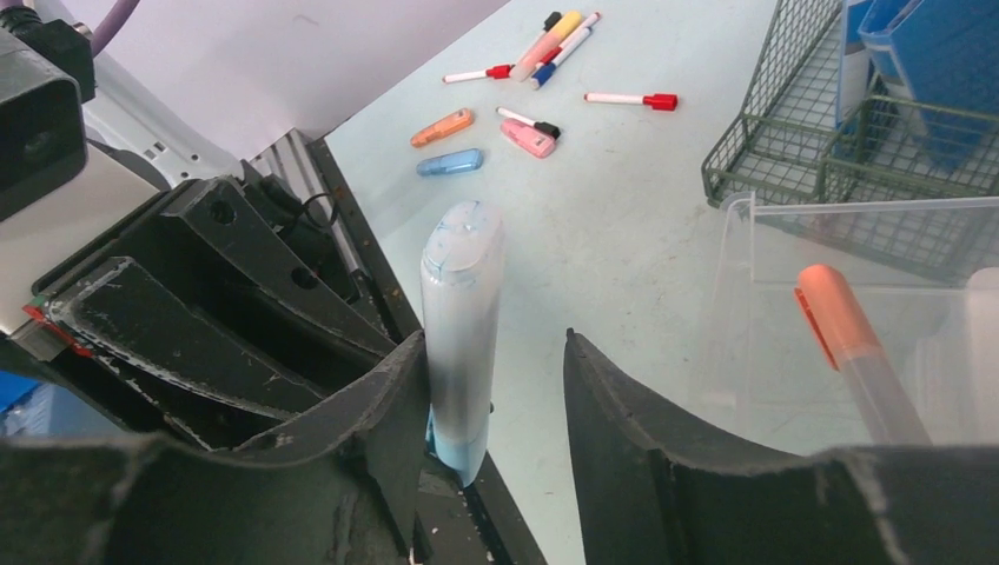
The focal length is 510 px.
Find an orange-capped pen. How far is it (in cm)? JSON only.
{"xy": [827, 300], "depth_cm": 21.1}
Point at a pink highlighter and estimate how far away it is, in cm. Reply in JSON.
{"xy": [535, 141], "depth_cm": 55.6}
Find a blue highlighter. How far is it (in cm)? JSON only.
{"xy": [463, 161], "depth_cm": 58.9}
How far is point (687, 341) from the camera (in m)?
0.393
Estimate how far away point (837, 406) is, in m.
0.331
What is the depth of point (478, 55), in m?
0.713
